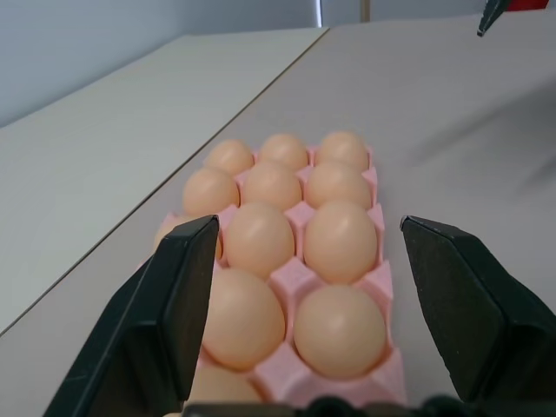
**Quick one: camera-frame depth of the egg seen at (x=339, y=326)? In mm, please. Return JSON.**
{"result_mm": 130}

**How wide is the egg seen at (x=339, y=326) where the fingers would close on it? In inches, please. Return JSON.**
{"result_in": 1.5}

